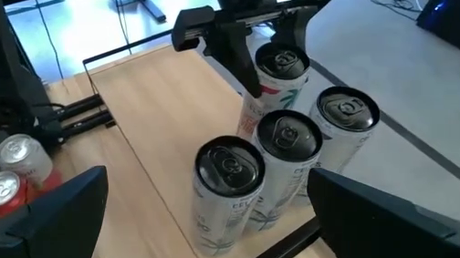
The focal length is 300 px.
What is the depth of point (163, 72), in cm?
52.5
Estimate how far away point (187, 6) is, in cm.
255.4
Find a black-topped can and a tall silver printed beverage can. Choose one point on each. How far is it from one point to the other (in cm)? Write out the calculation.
Black-topped can: pixel (344, 112), depth ≈ 26.0 cm
Tall silver printed beverage can: pixel (229, 165), depth ≈ 22.8 cm
Offset in the image plane ≈ 11.4 cm
Depth offset = 26.0 - 22.8 = 3.2 cm
Straight-line distance = √(offset in the image plane² + depth offset²) = √(11.4² + 3.2²) = 11.8 cm
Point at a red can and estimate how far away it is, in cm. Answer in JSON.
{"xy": [4, 187], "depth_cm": 41.2}
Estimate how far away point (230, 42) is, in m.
0.283
